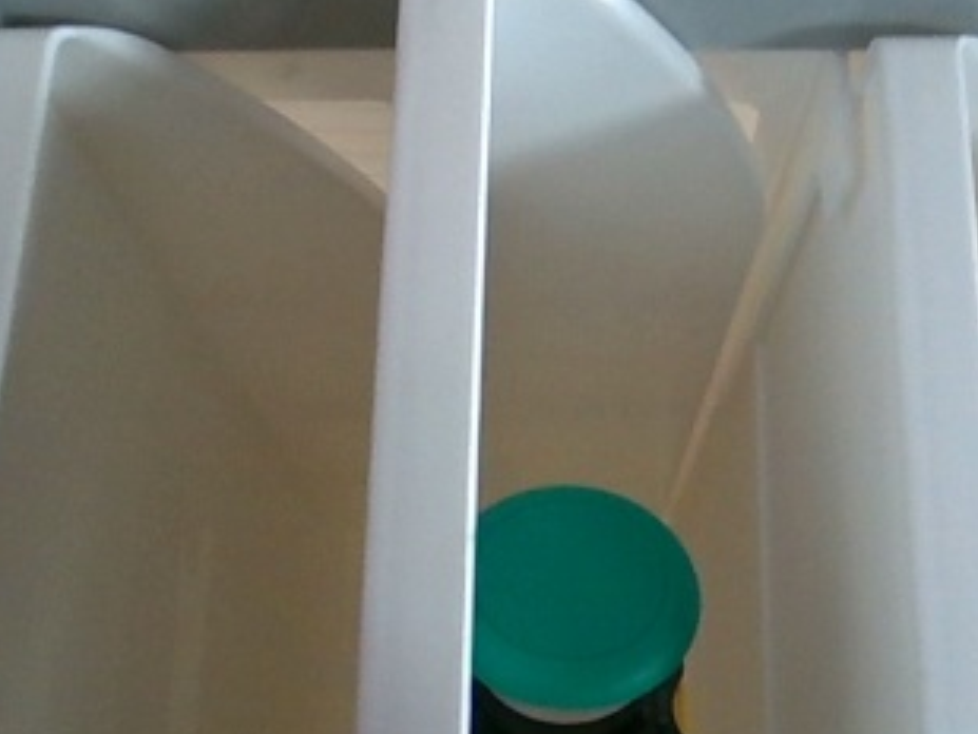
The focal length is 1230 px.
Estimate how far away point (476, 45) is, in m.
0.162
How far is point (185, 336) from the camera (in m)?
0.235
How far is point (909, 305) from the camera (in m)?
0.165
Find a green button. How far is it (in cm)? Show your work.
Position in the image: (587, 586)
Edges: (583, 717), (589, 489)
Apparent size = √((589 − 583)² + (717 − 489)²) = 228 px
True size ≈ 3.6 cm
Distance from the camera = focal length × true size ÷ apparent size = 1230 × 3.6 ÷ 228 = 19.4 cm
